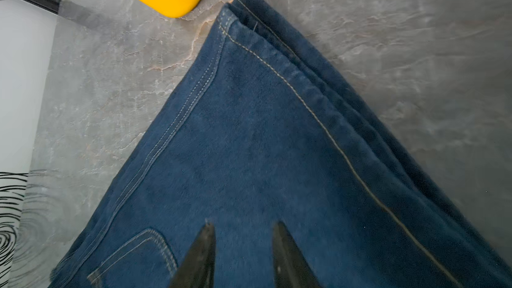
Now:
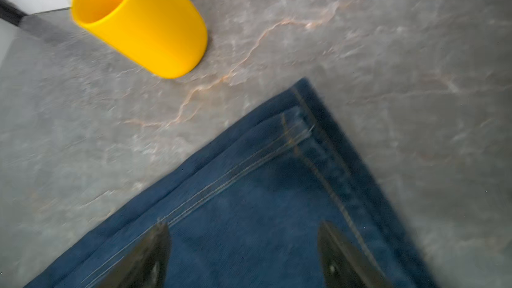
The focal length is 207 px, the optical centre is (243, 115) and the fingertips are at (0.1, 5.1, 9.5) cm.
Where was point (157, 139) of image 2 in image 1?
[175, 79]
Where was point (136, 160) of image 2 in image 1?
[159, 101]
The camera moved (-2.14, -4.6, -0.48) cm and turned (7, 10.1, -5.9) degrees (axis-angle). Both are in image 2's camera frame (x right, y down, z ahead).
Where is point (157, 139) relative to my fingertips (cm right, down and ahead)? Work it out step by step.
In image 1: (175, 79)
Lens distortion: small, but non-square pixels can throw off triangulation
Estimated depth ≈ 23.1 cm
Right of the camera ≈ -9.6 cm
Down from the camera ≈ 2.5 cm
Offset = (right, down, depth) − fingertips = (-9.6, 2.5, 23.1) − (0.1, 5.1, 9.5) = (-9.7, -2.6, 13.6) cm
Between the fingers? no
